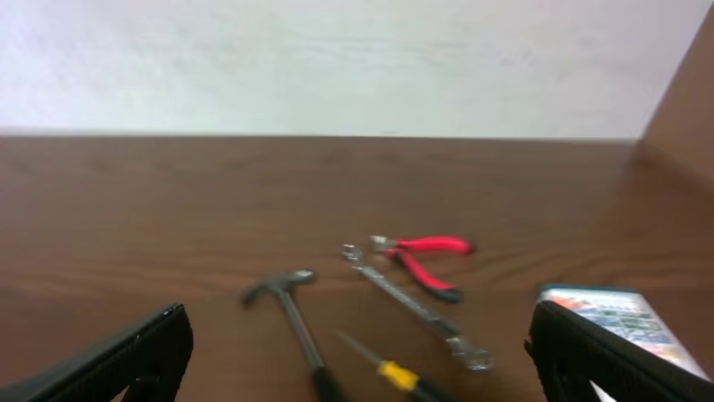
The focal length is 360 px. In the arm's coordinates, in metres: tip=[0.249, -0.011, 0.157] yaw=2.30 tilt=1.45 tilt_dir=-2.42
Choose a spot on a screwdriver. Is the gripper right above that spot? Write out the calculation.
Screwdriver: pixel (405, 380)
Spot straight below the gripper: below the picture
Error right in the picture ~ 0.036 m
Error up in the picture ~ 0.083 m
Picture right, in the arm's axes = (cos(yaw), sin(yaw)) = (cos(2.30), sin(2.30)) = (-0.666, 0.746)
Picture up, in the arm's axes = (-sin(yaw), cos(yaw)) = (-0.746, -0.666)
Move = error right * picture right + error up * picture up = 0.036 * (-0.666, 0.746) + 0.083 * (-0.746, -0.666) = (-0.086, -0.028) m
New position = tip + move = (0.249, -0.011) + (-0.086, -0.028) = (0.163, -0.039) m
Distance to move = sqrt((-0.086)**2 + (-0.028)**2) = 0.090 m
Lined up (within 0.02 m)? 0.090 >= 0.02, so no
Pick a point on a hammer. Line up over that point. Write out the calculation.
Hammer: pixel (279, 285)
Spot straight below the gripper: below the picture
Error right in the picture ~ -0.065 m
Error up in the picture ~ 0.169 m
Picture right, in the arm's axes = (cos(yaw), sin(yaw)) = (cos(2.30), sin(2.30)) = (-0.666, 0.746)
Picture up, in the arm's axes = (-sin(yaw), cos(yaw)) = (-0.746, -0.666)
Move = error right * picture right + error up * picture up = -0.065 * (-0.666, 0.746) + 0.169 * (-0.746, -0.666) = (-0.083, -0.161) m
New position = tip + move = (0.249, -0.011) + (-0.083, -0.161) = (0.166, -0.172) m
Distance to move = sqrt((-0.083)**2 + (-0.161)**2) = 0.181 m
Lined up before the move (within 0.02 m)? 0.181 >= 0.02, so no
